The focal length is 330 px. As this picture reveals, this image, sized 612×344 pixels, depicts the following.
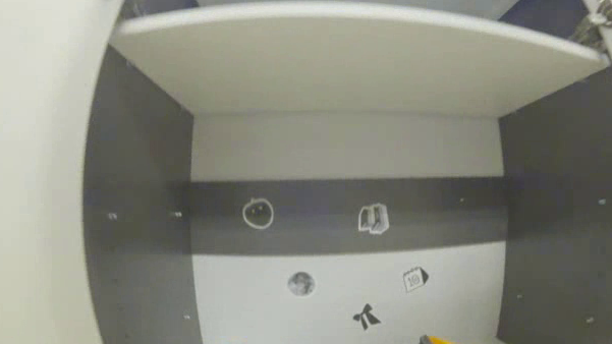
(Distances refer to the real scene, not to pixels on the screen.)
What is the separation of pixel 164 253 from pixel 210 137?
22.8 centimetres

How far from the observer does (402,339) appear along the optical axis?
19.01 inches

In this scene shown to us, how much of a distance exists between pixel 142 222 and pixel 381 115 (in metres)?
0.407

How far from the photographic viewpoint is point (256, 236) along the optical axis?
1.648 feet

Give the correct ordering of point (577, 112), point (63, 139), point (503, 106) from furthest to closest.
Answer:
point (503, 106), point (577, 112), point (63, 139)

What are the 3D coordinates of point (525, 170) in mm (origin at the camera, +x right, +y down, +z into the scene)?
(360, -7, 447)

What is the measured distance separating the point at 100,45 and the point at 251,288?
0.444 meters

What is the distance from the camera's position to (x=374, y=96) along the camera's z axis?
449 mm

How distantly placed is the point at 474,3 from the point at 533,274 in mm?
523

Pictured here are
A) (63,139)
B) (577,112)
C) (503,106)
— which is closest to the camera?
(63,139)

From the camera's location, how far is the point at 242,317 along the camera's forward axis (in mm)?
486

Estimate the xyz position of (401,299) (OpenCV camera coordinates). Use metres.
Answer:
(0.159, 0.245, 0.492)

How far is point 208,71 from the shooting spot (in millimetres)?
355

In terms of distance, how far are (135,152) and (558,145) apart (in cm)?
55.3

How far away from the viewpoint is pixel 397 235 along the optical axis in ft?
1.657

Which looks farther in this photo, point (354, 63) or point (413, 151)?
point (413, 151)

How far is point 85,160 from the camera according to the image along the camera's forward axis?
229mm

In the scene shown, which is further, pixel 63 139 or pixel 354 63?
pixel 354 63

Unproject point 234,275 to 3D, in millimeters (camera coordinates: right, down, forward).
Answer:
(-118, 189, 494)

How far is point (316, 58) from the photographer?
1.087ft

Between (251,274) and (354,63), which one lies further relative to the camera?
(251,274)

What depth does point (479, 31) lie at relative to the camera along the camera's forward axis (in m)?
0.246

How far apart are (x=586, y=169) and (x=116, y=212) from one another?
1.814 ft
